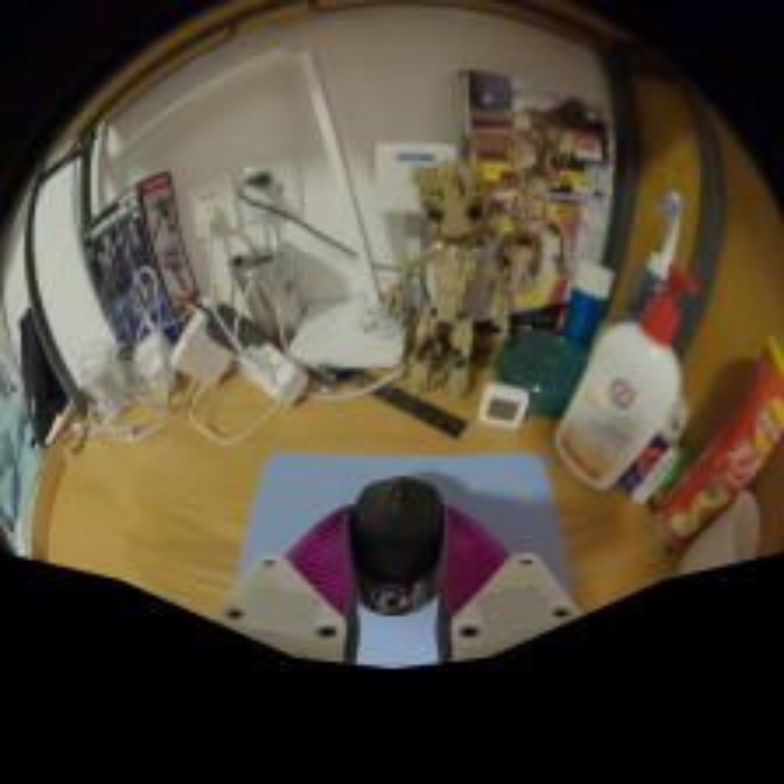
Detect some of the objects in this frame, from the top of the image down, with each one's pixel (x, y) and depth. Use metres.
- Groot figurine: [453, 194], 0.233 m
- blue bottle with white cap: [593, 281], 0.280 m
- green round container: [547, 365], 0.301 m
- white power strip: [271, 369], 0.316 m
- white pump bottle: [631, 379], 0.160 m
- small white digital thermometer: [498, 404], 0.281 m
- black ruler: [421, 411], 0.311 m
- blue mouse pad: [509, 495], 0.236 m

